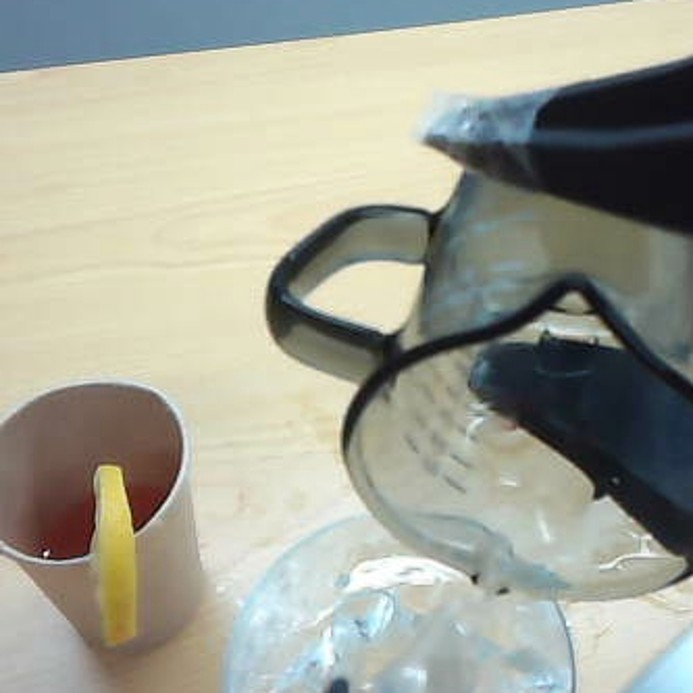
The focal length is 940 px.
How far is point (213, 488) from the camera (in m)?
0.43
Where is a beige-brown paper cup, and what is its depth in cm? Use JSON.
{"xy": [38, 460], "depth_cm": 35.8}
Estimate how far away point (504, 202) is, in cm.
15.5
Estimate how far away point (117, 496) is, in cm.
28.7
